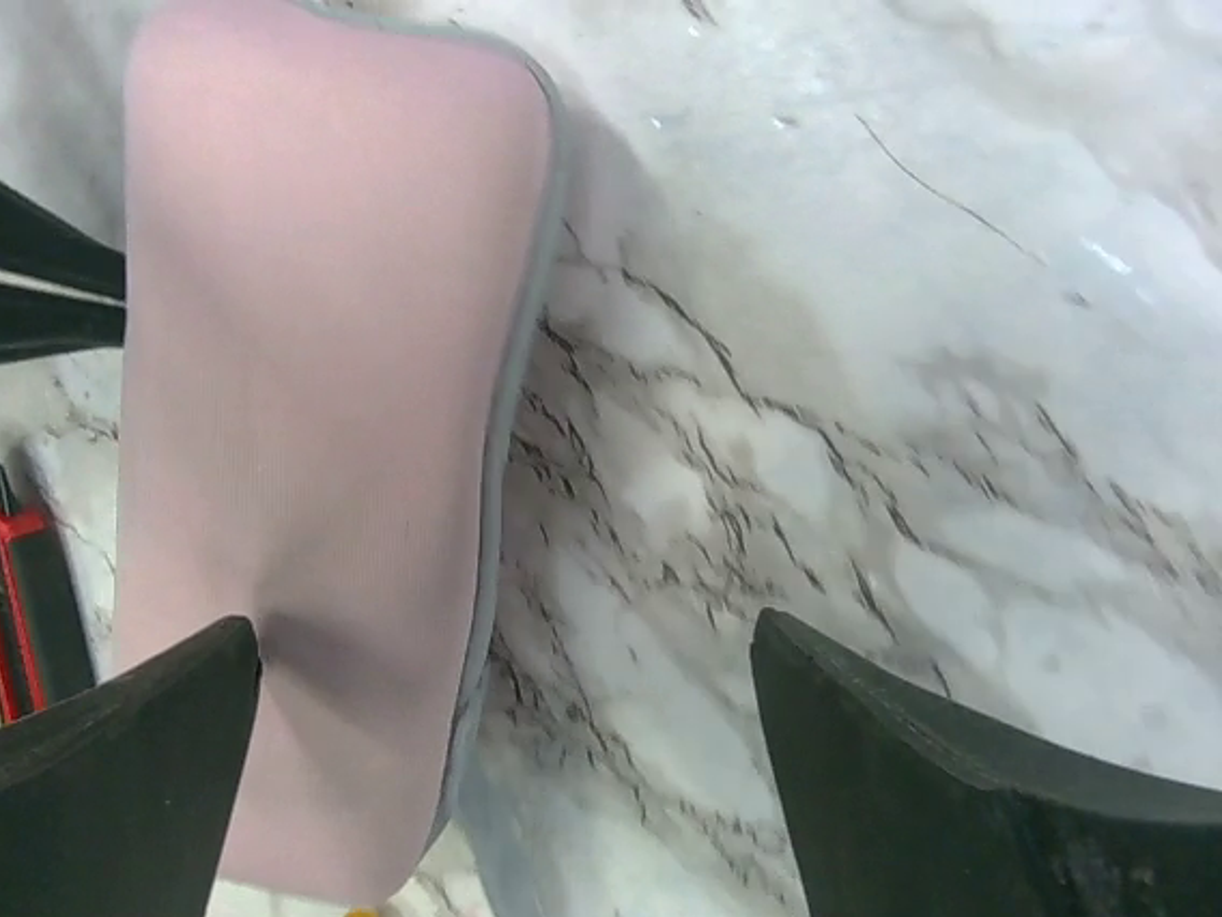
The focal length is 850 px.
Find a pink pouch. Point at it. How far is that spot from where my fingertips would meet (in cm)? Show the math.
Where the fingertips would meet: at (504, 633), depth ≈ 14.9 cm
Pink pouch: at (345, 184), depth ≈ 12.5 cm
Ahead = object depth − fingertip depth = 12.5 − 14.9 = -2.4 cm
Right of the fingertips ≈ -2.3 cm
Down from the fingertips ≈ -7.0 cm
Total distance = √(ahead² + right² + down²) = √((-2.4)² + (-2.3)² + (-7.0)²) = 7.7 cm
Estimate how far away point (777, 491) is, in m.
0.166
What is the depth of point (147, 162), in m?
0.128
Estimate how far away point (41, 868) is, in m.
0.084
